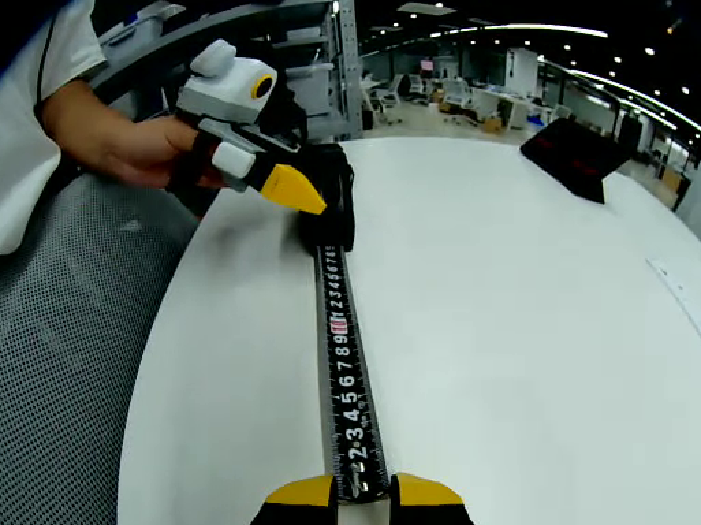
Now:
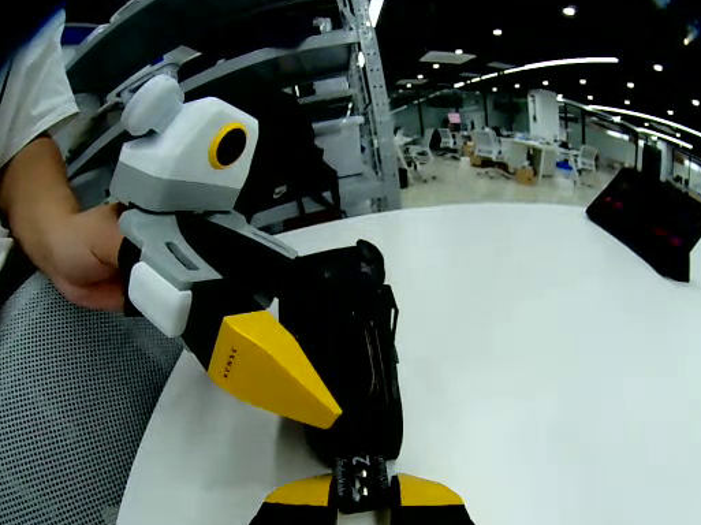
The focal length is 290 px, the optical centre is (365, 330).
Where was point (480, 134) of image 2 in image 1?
[451, 83]
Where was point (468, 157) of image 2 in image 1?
[436, 104]
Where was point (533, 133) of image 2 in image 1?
[507, 87]
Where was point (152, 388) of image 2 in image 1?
[167, 264]
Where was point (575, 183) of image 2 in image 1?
hidden
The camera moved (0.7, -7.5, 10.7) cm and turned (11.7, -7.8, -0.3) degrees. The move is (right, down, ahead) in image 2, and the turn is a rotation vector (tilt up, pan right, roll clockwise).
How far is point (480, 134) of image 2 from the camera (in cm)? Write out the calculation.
Same point in image 1: (451, 83)
Lens distortion: too large to triangulate
Depth: about 375.1 cm
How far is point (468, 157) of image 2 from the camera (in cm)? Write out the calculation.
Same point in image 1: (436, 104)
Lens distortion: too large to triangulate
Depth: about 415.8 cm
